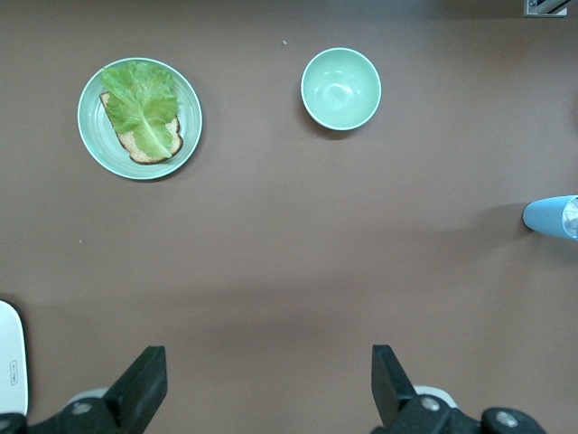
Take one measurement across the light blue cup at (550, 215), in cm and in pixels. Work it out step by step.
Real size ≈ 6.6 cm
Edge pixels: (550, 198), (550, 235)
Size in the image = 235 − 198 = 37 px
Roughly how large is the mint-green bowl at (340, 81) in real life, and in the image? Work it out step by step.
Real size ≈ 13.2 cm
Edge pixels: (340, 48), (340, 129)
Size in the image = 129 − 48 = 81 px
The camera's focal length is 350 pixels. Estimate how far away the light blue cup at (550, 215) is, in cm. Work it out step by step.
Distance = focal length × real size ÷ size in the image = 350 × 6.6 ÷ 37 = 62.4 cm
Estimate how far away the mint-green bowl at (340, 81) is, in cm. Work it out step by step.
Distance = focal length × real size ÷ size in the image = 350 × 13.2 ÷ 81 = 57.0 cm
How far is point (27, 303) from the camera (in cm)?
59.8
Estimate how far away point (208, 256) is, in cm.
62.1
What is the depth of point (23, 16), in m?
0.573
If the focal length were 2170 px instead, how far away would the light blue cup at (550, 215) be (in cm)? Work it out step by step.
Distance = focal length × real size ÷ size in the image = 2170 × 6.6 ÷ 37 = 387.1 cm
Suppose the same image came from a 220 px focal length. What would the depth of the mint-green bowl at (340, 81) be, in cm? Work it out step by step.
Distance = focal length × real size ÷ size in the image = 220 × 13.2 ÷ 81 = 35.9 cm
